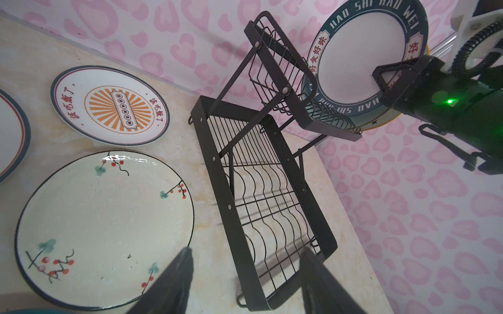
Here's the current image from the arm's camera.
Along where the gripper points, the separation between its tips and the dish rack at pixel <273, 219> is 269 millimeters.
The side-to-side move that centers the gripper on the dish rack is 77 millimeters to the right.
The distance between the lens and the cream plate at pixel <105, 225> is 245 millimeters.
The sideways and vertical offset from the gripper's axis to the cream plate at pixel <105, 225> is 191 millimeters to the left and 101 millimeters down.
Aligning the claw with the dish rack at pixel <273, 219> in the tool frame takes 77 millimeters to the right and 245 millimeters down.
